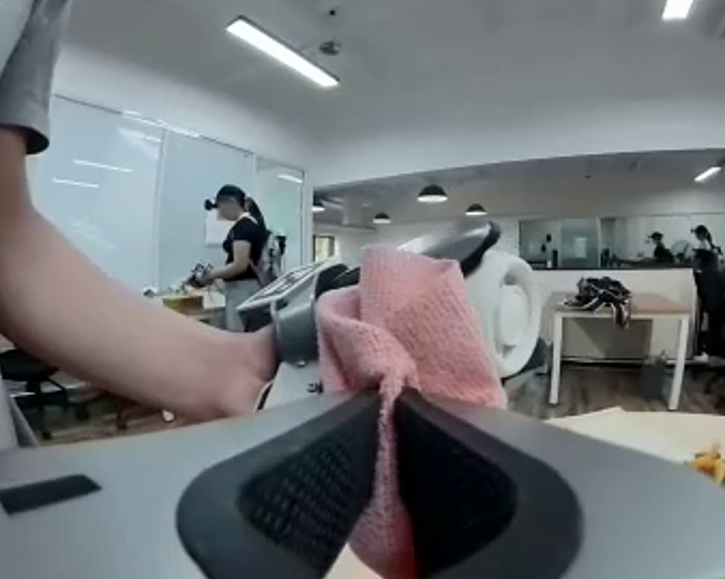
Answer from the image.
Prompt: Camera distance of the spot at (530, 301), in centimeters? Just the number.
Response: 19.4

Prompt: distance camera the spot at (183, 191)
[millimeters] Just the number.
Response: 2993

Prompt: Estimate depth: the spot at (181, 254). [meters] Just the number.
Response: 3.028

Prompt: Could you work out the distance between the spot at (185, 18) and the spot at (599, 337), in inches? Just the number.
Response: 210.9

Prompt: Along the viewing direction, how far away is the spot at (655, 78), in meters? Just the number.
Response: 2.064

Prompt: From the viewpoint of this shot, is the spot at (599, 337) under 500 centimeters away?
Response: yes

